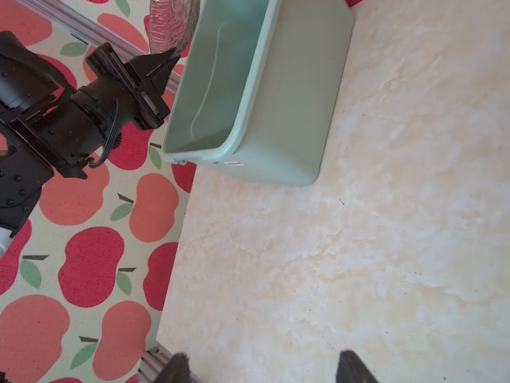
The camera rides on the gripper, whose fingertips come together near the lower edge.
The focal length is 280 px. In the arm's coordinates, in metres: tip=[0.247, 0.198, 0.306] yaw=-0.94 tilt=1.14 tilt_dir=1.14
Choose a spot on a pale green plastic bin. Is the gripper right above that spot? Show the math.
Pale green plastic bin: at (256, 97)
Going straight down, the gripper lands at: (478, 354)
Gap right in the image: about -0.118 m
Gap up in the image: about 0.274 m
Image right, in the arm's axes = (cos(yaw), sin(yaw)) = (cos(-0.94), sin(-0.94)) = (0.590, -0.808)
Image up, in the arm's axes = (-sin(yaw), cos(yaw)) = (0.808, 0.590)
Move = gap right * image right + gap up * image up = -0.118 * (0.590, -0.808) + 0.274 * (0.808, 0.590) = (0.152, 0.257) m
Target = tip + move = (0.247, 0.198) + (0.152, 0.257) = (0.399, 0.455) m
Distance to move = sqrt(0.152^2 + 0.257^2) = 0.299 m
Lined up (within 0.02 m)? 0.299 >= 0.02, so no
